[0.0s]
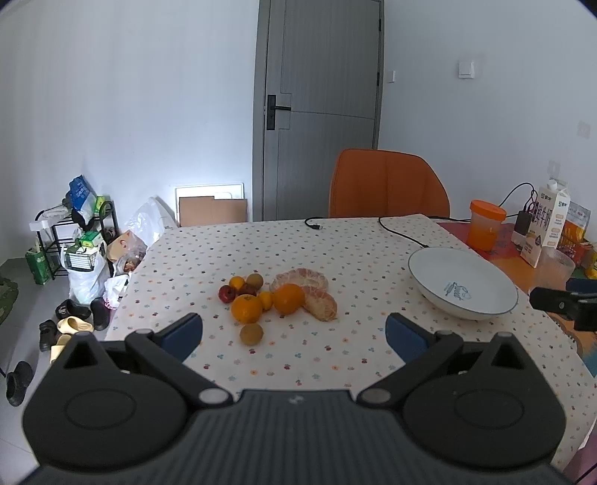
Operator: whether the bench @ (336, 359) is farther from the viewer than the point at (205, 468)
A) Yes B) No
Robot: A
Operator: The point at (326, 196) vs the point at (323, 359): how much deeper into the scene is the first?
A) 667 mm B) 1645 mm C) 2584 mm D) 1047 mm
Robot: B
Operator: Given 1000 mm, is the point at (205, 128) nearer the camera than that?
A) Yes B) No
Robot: B
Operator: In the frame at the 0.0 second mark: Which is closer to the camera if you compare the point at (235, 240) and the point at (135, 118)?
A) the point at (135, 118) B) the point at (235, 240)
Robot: B
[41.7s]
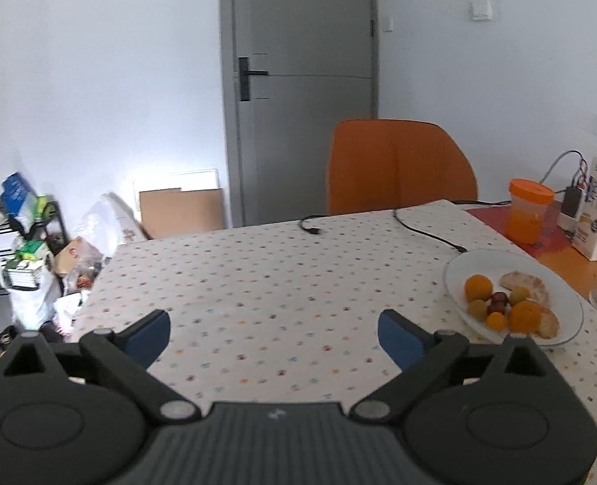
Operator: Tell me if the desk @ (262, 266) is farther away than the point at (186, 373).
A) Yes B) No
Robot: A
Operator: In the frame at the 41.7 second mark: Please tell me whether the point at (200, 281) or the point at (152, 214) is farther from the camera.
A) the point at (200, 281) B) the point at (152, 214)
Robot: B
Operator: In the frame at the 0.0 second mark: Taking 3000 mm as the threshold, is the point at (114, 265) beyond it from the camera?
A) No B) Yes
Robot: A
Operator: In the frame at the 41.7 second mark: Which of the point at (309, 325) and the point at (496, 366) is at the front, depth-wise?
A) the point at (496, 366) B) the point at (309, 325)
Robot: A
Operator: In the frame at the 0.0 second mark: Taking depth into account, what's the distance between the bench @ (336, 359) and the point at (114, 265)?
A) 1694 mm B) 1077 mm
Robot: A
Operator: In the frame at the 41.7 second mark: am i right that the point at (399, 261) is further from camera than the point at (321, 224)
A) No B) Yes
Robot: A
